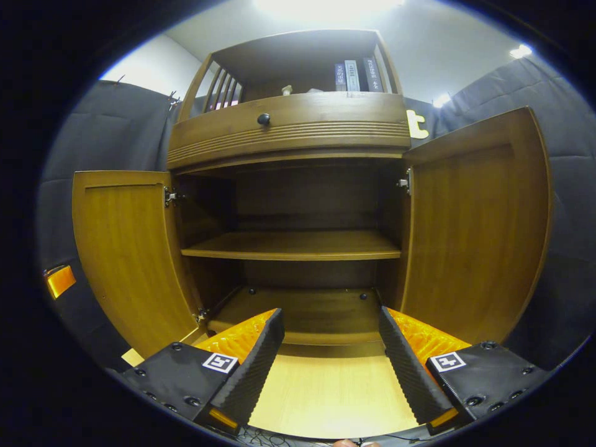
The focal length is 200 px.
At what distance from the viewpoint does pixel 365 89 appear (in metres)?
0.417

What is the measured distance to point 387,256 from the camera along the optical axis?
1.216 ft

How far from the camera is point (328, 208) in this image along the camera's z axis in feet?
2.443

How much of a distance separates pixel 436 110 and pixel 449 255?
4.598 ft

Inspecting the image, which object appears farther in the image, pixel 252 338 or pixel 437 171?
pixel 437 171

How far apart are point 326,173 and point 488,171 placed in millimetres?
626

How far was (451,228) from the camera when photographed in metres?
0.199

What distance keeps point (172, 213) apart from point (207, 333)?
1.434 feet

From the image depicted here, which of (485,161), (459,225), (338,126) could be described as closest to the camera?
(485,161)

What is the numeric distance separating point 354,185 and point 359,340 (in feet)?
1.975

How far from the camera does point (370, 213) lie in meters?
0.716

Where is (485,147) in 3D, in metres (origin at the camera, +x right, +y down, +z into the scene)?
(0.182, -0.092, 0.118)

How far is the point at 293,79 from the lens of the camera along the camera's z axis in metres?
0.664

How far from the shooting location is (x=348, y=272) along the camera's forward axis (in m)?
0.766

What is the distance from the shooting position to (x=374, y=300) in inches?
25.49

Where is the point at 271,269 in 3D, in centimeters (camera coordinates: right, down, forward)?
(-11.7, 21.9, 82.8)

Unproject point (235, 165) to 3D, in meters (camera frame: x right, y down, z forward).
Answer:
(-0.135, -0.137, 0.391)

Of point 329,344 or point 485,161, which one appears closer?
point 485,161

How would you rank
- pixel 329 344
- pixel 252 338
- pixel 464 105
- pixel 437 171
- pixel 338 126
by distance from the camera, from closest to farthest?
1. pixel 252 338
2. pixel 437 171
3. pixel 338 126
4. pixel 329 344
5. pixel 464 105

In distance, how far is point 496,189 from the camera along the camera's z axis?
112 millimetres

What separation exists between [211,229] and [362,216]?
0.552 metres

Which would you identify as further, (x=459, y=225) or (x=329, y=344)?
(x=329, y=344)

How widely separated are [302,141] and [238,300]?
68.4 cm
